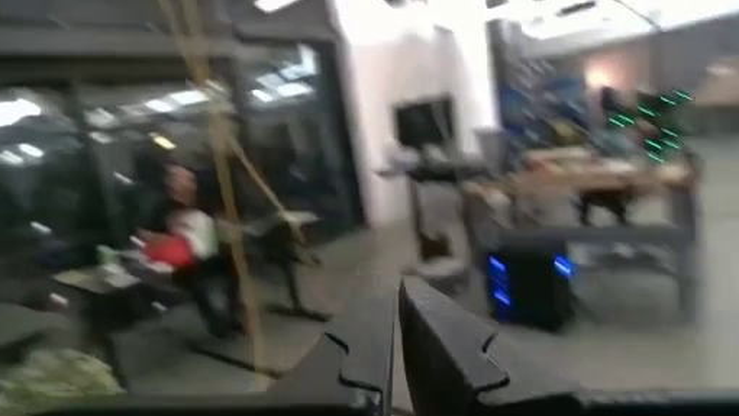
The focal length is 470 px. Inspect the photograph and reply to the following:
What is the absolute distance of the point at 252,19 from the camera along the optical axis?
15.499 feet

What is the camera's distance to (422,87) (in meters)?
5.932

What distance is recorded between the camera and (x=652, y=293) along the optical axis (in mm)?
2854

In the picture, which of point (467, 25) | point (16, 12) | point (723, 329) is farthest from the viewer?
point (467, 25)

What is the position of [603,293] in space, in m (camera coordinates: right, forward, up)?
(1.447, 2.928, -0.530)

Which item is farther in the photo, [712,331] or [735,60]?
[735,60]

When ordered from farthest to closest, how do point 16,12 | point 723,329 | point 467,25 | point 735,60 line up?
point 467,25 → point 735,60 → point 16,12 → point 723,329

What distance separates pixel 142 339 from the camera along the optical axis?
3379mm

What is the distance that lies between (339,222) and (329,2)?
8.642ft

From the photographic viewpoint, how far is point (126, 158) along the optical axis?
3756 mm

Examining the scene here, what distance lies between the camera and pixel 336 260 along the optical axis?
15.922 ft

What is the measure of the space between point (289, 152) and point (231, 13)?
1.498 metres

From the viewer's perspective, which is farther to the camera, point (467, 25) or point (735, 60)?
point (467, 25)

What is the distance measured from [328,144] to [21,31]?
318.5 cm

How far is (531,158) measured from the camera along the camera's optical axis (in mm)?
3241

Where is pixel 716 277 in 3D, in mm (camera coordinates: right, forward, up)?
(2215, 3027, -445)

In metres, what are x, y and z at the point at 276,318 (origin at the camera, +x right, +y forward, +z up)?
(-0.725, 3.601, -0.851)

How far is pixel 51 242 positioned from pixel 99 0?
1861 millimetres

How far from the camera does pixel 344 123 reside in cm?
582.5

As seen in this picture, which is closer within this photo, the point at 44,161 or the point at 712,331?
the point at 712,331

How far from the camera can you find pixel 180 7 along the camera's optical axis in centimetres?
408.0

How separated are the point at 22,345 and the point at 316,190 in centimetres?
439.4

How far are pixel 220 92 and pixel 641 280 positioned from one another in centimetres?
380.3
